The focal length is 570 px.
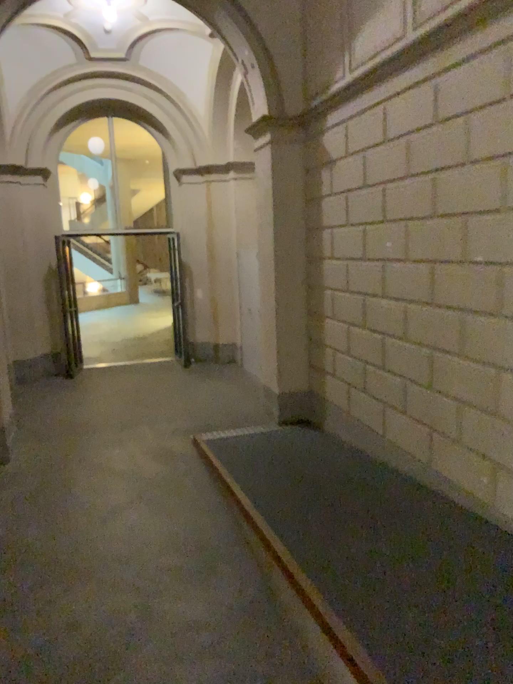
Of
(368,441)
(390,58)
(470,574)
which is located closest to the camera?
(470,574)

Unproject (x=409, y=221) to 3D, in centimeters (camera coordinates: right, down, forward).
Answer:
(103, -80, 390)

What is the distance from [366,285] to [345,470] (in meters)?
1.48

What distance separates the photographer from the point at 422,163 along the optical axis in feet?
12.1

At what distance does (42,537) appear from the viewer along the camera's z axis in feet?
12.6

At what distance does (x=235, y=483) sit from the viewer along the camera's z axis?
404cm

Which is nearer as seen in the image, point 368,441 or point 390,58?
point 390,58

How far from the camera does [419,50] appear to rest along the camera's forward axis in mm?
3600

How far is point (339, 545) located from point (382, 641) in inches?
34.0

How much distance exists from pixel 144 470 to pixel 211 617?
2092 millimetres

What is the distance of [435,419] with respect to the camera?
12.5 feet

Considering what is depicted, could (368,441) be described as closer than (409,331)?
No

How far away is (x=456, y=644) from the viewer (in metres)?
2.21

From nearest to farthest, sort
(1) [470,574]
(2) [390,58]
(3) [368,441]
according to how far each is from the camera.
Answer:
(1) [470,574] < (2) [390,58] < (3) [368,441]

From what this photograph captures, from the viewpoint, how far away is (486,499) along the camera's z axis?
10.9 feet

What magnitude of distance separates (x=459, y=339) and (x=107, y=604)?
2.52 metres

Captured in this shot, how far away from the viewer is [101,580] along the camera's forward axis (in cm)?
335

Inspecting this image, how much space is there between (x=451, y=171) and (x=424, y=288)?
0.77 m

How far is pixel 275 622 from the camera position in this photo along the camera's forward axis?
2914 mm

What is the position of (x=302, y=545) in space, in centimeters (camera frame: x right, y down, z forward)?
(24, 113, 315)

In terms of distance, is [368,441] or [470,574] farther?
[368,441]

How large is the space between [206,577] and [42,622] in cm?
89

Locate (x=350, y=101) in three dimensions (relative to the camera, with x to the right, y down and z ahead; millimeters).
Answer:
(736, -1897, 4562)
